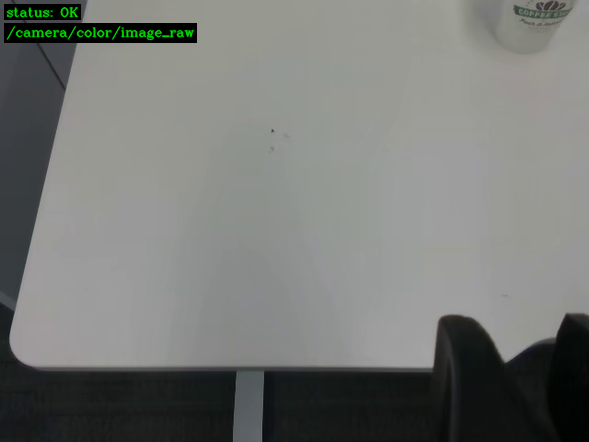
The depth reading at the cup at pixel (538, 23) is 55.1 cm.
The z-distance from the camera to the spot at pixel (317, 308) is 48.1 cm.
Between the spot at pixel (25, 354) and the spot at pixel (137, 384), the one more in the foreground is the spot at pixel (25, 354).
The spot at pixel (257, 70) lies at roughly 59.5 cm from the camera.
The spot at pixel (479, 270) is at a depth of 49.3 cm.
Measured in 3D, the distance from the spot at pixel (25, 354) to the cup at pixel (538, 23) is 55.5 cm.
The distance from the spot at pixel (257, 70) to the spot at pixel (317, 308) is 26.8 cm.
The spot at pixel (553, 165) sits 53.7 cm from the camera.
